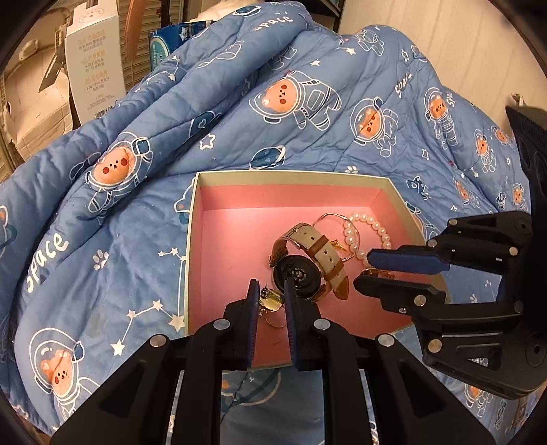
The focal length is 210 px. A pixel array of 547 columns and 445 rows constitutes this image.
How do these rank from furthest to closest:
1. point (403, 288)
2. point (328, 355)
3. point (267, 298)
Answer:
point (267, 298), point (403, 288), point (328, 355)

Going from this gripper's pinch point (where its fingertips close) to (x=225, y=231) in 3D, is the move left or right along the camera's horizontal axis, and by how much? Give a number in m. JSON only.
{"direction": "left", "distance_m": 0.044}

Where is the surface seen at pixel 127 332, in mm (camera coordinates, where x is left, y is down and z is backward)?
(109, 76, -114)

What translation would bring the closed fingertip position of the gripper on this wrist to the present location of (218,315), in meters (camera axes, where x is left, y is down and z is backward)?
(0.041, 0.029, -0.015)

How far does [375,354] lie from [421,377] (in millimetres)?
21

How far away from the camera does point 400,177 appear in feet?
0.967

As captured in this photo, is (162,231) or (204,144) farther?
(204,144)

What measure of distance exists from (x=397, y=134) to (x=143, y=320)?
0.416m

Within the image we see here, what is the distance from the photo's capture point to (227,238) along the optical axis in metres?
0.187

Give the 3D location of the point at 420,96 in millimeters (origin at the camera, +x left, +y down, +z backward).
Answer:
(-274, -250, -257)

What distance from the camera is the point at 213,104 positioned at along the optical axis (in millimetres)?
199

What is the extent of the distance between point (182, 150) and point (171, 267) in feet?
0.468

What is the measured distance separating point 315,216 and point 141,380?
203 mm

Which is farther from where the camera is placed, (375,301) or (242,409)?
(375,301)

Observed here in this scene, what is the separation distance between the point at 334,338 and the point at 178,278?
0.422ft

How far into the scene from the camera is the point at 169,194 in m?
0.201

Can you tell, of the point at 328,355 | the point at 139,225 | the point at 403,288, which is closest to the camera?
the point at 328,355

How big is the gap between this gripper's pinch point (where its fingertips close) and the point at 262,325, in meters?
0.041

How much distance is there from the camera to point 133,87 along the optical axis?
0.216 m

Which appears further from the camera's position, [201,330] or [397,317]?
[397,317]

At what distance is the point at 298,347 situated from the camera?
0.233ft

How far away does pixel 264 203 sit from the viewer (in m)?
0.209

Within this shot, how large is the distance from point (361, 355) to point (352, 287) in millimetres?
118

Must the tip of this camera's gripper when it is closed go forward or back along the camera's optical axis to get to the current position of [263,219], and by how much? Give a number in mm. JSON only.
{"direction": "forward", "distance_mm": 75}

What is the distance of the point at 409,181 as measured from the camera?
0.293 meters

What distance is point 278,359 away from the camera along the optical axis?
132mm

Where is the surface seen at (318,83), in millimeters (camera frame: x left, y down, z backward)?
(-55, -177, -204)
